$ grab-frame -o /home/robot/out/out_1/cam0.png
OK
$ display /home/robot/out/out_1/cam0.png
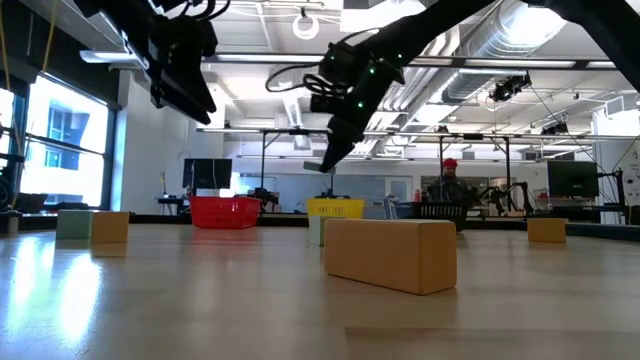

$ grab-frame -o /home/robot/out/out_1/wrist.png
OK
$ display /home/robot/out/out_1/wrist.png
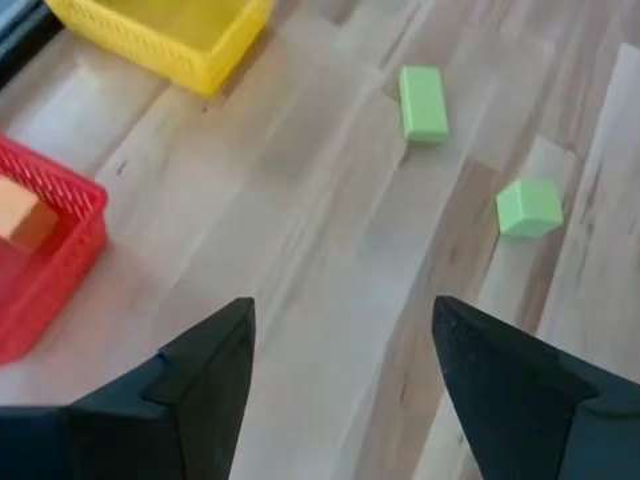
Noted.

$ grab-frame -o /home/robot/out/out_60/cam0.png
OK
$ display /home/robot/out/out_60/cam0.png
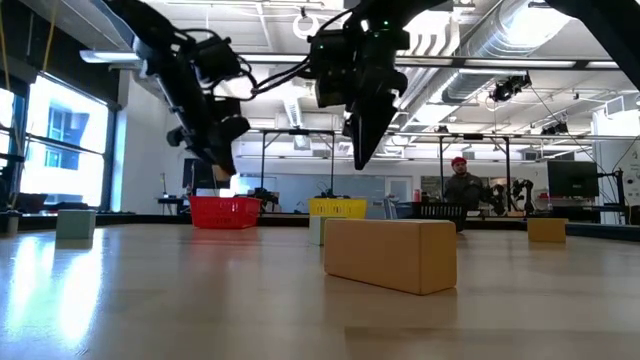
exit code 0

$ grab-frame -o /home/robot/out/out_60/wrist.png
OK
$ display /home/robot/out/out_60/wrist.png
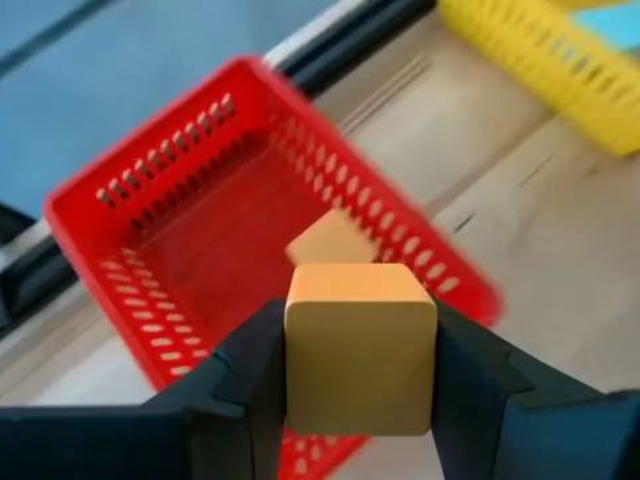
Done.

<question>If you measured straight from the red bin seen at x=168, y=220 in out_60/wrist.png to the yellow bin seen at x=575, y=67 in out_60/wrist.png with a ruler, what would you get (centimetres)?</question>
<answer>20.9 cm</answer>
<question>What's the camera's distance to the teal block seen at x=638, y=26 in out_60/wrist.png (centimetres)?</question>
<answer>21.9 cm</answer>
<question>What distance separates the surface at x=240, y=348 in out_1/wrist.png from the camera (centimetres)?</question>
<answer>8.7 cm</answer>
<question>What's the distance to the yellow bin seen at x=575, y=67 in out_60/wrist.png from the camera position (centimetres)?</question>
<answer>19.7 cm</answer>
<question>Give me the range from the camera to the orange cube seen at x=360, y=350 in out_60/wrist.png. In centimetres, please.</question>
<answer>8.3 cm</answer>
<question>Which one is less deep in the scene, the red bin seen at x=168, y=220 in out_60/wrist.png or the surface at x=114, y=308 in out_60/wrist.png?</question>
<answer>the surface at x=114, y=308 in out_60/wrist.png</answer>
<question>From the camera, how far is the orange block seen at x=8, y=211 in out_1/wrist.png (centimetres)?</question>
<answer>23.8 cm</answer>
